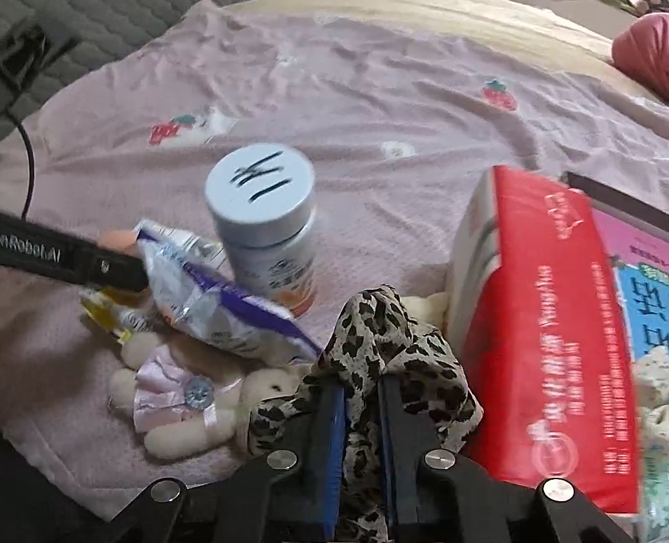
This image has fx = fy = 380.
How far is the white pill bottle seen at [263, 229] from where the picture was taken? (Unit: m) 0.154 meters
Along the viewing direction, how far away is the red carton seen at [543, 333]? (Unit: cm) 12.4 centimeters
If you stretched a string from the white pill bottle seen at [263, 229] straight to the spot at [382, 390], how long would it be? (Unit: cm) 8.4 centimeters
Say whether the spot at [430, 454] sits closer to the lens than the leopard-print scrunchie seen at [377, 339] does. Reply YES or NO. YES
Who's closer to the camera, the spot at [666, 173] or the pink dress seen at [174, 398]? The pink dress seen at [174, 398]
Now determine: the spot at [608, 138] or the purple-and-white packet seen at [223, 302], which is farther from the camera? The spot at [608, 138]
